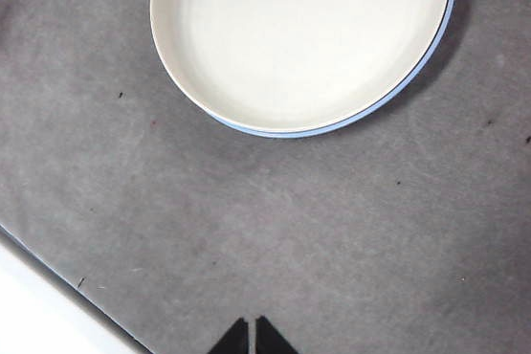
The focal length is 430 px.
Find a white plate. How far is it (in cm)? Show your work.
Position in the image: (275, 67)
Opposite edges: (166, 68), (420, 68)
Apparent span = 420 - 166 = 254 px
Actual span ≈ 17.9 cm
Distance = focal length × actual span / apparent span = 430 × 17.9 / 254 = 30.3 cm
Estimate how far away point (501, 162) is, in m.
0.267
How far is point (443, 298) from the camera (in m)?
0.266
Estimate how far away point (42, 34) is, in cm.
40.4
